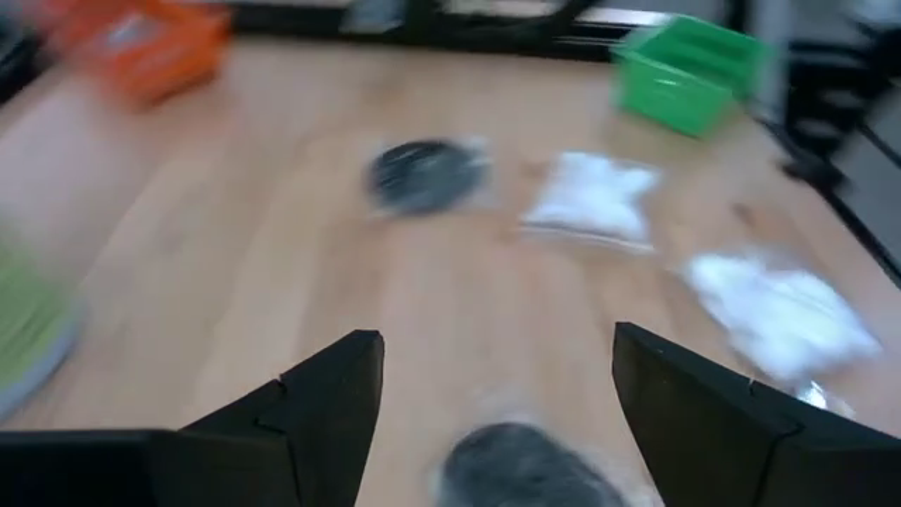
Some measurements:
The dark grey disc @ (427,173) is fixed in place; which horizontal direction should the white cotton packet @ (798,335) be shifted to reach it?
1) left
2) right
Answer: 1
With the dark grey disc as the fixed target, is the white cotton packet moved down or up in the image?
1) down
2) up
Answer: 2
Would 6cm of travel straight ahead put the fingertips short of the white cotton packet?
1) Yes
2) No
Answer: 1
